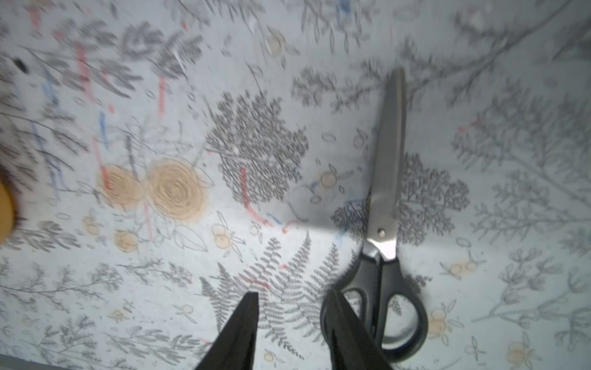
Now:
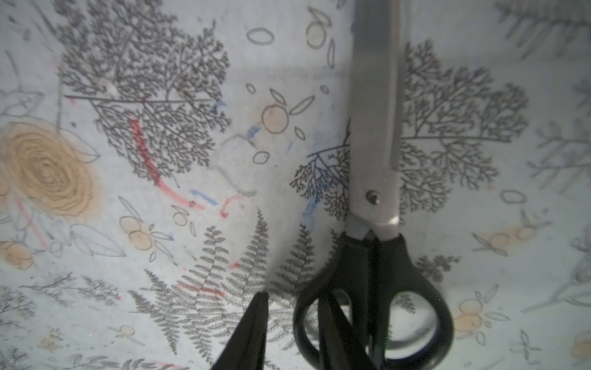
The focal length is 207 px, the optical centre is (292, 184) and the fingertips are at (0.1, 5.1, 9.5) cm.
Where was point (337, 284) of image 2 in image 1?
[352, 287]
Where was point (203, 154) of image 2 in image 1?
[281, 193]
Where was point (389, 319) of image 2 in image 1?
[386, 315]
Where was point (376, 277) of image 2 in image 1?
[379, 284]
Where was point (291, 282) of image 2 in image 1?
[319, 283]
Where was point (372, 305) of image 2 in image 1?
[375, 304]
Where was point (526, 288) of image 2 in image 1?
[473, 304]
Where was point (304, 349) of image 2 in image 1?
[322, 334]
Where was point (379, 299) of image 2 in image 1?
[381, 299]
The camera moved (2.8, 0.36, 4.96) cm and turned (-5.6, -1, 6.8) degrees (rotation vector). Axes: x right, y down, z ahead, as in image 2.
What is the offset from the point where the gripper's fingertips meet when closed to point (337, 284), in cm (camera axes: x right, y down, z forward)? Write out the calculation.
Same point in image 1: (352, 287)
Lens distortion: small, but non-square pixels can throw off triangulation
Depth ~ 8.3 cm
Right of the camera ~ 1.8 cm
Down from the camera ~ 3.7 cm
From the fingertips = (right, down, depth) - fingertips = (1.8, 3.7, 8.3) - (0.1, 5.1, 9.5) = (1.7, -1.4, -1.2) cm
Between the fingers? maybe
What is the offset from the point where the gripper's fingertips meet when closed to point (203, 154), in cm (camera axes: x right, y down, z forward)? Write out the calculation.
Same point in image 1: (281, 193)
Lens distortion: small
Corrected for the turn = (281, 193) rotated by (5.6, 1, -6.8) degrees = (285, 174)
Shift in x = 285 - 203 = 82 px
Pixels from centre = 285 - 292 = -7 px
Depth = (focal length * move right - pixels from centre * move ahead) / shift = (207 * 2.8 - (-7) * 4.96) / 82 = (579.6 - (-34.72)) / 82 = 614.32 / 82 = 7.5 cm
Right of the camera = (x - centre x) * depth / focal length = (203 - 292) * 7.5 / 207 = -3.2 cm
Down from the camera = (y - centre y) * depth / focal length = (154 - 184) * 7.5 / 207 = -1.1 cm
From the fingertips = (right, down, depth) - fingertips = (-3.2, -1.1, 7.5) - (0.1, 5.1, 9.5) = (-3.3, -6.2, -2.0) cm
Between the fingers? no
